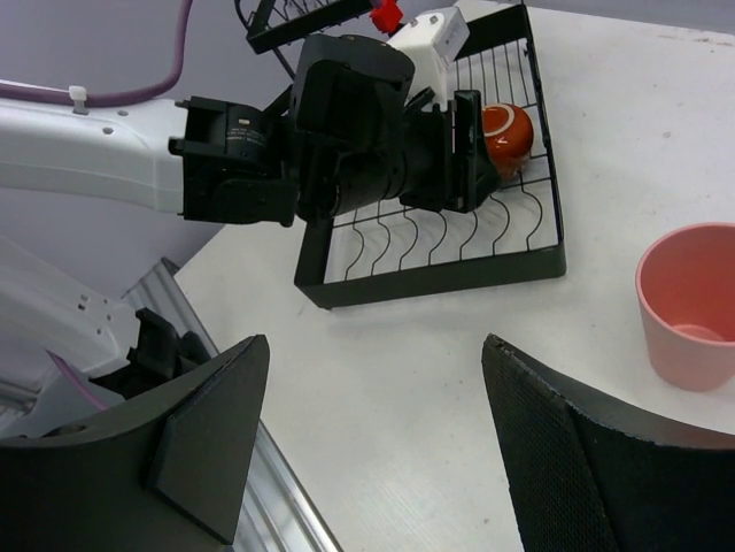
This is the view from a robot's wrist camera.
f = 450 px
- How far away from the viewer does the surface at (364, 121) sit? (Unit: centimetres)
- Estimated at 28.2 centimetres.
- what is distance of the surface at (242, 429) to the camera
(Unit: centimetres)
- Roughly 12.2 centimetres.
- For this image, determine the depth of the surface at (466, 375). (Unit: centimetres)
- I'd estimate 44.3 centimetres.
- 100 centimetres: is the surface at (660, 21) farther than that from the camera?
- No
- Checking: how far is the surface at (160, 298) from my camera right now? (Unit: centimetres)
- Estimated at 71.0 centimetres.
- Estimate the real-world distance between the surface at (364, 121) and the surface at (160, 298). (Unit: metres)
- ~0.558 metres
